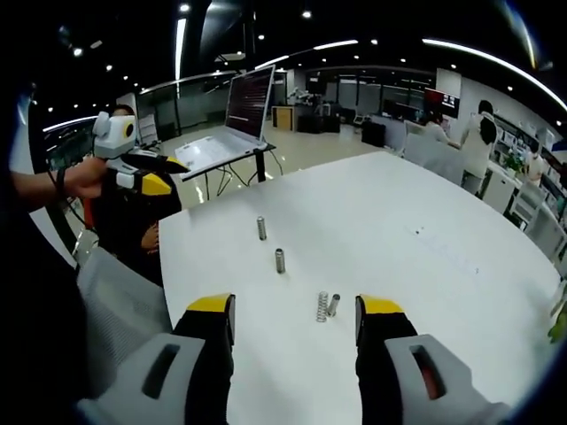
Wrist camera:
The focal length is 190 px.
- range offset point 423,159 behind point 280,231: 1.6 ft
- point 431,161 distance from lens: 2.9 ft
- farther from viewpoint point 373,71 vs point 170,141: point 170,141
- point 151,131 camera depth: 14.1 ft
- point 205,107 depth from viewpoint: 15.4 ft
